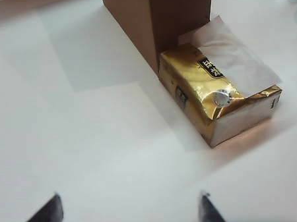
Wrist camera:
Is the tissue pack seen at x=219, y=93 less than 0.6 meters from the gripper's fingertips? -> Yes
